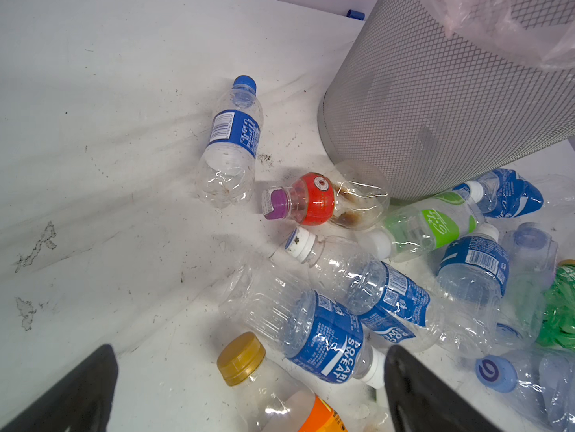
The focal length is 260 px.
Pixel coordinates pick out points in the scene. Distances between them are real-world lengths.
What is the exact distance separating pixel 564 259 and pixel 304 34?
0.554 m

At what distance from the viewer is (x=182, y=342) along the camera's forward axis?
0.239 meters

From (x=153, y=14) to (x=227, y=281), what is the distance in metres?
0.369

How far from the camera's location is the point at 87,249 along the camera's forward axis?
23.1cm

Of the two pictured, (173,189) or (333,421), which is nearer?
(333,421)

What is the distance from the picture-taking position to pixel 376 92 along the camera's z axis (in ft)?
0.983

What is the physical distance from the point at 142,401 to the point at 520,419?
427 mm

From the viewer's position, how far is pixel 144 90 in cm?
30.9

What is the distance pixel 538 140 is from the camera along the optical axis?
26.9 centimetres

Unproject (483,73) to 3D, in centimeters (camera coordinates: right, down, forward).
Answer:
(15.0, -10.4, 22.6)

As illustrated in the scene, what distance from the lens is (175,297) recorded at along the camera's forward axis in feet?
0.817

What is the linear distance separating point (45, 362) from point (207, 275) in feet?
0.480

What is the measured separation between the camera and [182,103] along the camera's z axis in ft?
1.062

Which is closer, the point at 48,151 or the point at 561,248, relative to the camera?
the point at 48,151

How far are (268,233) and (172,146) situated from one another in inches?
5.88

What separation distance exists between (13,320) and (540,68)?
43.9cm

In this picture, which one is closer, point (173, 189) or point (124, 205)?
point (124, 205)

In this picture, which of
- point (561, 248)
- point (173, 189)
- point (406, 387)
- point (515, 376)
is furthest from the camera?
point (561, 248)

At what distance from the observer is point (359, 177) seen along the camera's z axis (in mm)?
371

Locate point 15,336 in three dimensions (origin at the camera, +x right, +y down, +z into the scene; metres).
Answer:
(-0.224, 0.093, 0.192)

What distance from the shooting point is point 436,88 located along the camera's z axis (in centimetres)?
25.4

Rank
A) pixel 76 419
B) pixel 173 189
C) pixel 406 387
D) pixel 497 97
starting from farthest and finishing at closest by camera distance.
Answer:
pixel 173 189 > pixel 497 97 > pixel 406 387 > pixel 76 419

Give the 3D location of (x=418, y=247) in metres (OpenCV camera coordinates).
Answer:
(0.146, 0.033, 0.326)
